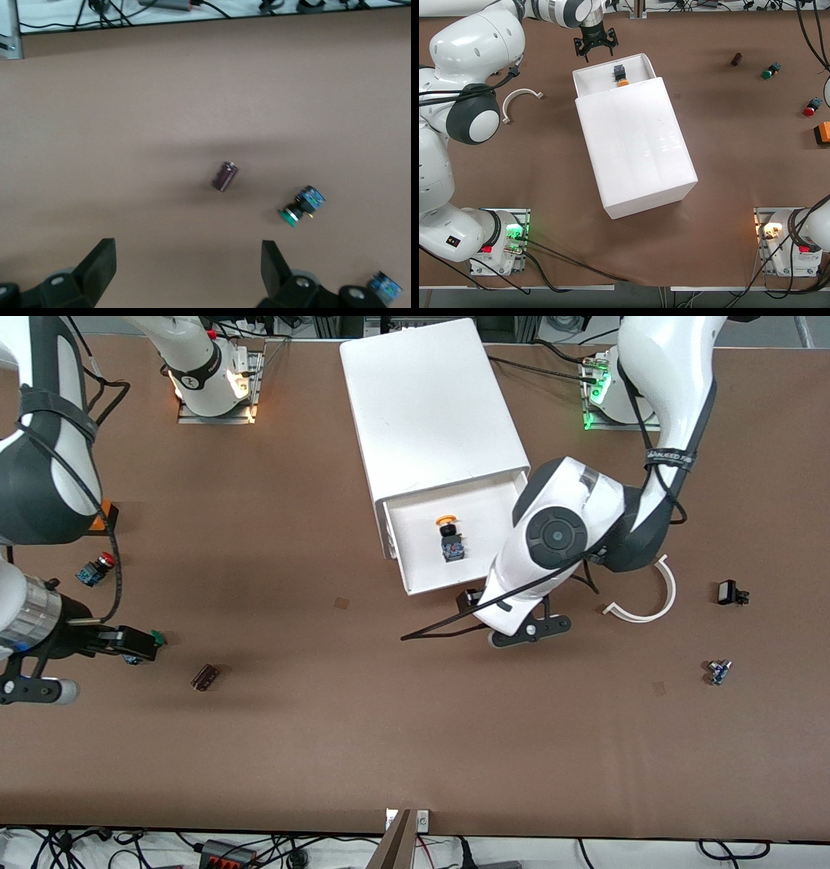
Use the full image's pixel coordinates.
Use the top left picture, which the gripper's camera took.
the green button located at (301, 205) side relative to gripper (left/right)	Right.
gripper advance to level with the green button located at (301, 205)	0.28 m.
